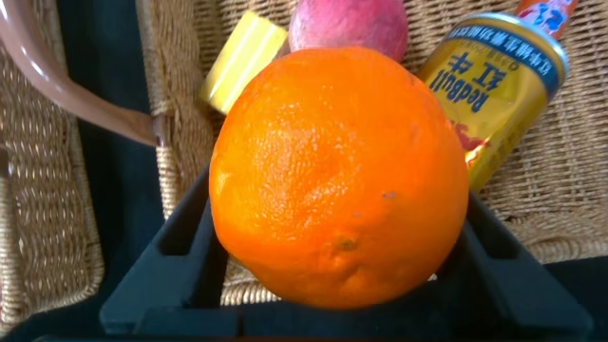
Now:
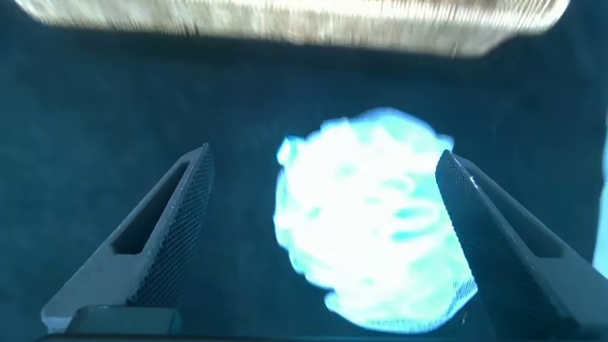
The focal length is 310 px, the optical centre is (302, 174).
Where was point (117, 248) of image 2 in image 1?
on the gripper
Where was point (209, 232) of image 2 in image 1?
out of view
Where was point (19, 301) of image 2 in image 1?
out of view
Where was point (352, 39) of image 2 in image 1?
out of view
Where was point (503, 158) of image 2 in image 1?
out of view
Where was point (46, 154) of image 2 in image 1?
out of view
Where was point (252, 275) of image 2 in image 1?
out of view
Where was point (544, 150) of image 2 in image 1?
out of view
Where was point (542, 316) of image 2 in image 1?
on the gripper
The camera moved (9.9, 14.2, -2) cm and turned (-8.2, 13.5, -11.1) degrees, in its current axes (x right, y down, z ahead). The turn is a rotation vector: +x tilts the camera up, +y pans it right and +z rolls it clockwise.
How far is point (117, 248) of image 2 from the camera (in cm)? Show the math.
In image 1: it moves with the camera, so can't triangulate
Depth ≈ 8.2 cm
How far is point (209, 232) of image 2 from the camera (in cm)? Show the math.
In image 1: out of view, so can't triangulate
Depth ≈ 26.0 cm
